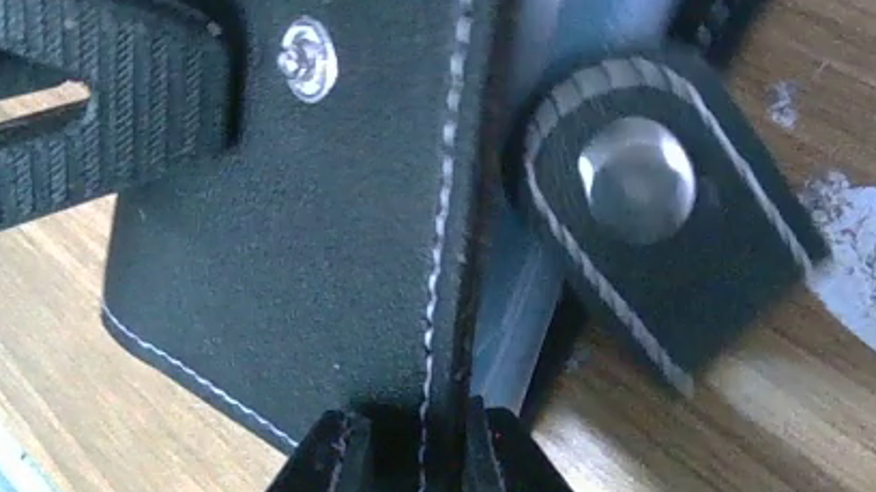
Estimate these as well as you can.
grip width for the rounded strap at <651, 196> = 2.4 centimetres
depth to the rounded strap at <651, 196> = 8.4 centimetres
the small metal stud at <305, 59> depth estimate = 9.4 centimetres
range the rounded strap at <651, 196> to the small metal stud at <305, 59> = 4.0 centimetres
